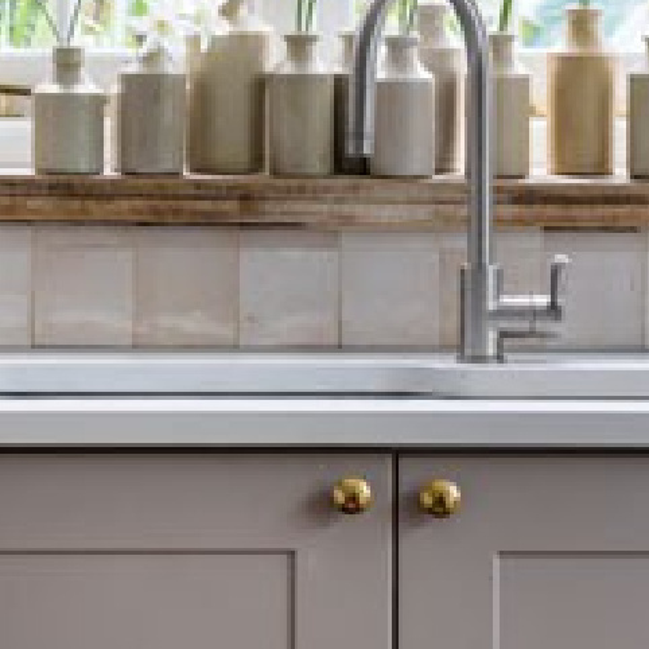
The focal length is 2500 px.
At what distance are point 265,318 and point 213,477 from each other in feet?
2.45

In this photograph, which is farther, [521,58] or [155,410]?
[521,58]

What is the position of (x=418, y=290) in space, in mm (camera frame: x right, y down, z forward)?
(114, -42, 3051)

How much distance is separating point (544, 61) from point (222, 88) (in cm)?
42

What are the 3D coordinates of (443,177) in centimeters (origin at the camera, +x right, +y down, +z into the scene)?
(14, -18, 304)

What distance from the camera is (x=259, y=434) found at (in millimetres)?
2296

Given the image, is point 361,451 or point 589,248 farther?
point 589,248

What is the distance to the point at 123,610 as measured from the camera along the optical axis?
2.31 metres

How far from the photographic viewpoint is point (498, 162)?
302cm

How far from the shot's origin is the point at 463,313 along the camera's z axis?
2852mm

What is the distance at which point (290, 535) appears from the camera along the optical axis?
2.31 metres

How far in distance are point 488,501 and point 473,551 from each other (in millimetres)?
48

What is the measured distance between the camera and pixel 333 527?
2313 millimetres

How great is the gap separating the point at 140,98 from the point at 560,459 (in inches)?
35.6

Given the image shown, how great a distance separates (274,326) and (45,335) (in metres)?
0.28

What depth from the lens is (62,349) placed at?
3037 mm

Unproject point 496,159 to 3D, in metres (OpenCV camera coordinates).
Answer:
(0.21, -0.20, 3.03)

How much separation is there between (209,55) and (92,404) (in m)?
0.78

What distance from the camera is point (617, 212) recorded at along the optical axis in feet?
9.91

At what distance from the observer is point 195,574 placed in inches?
90.9

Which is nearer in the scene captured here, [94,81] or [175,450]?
[175,450]
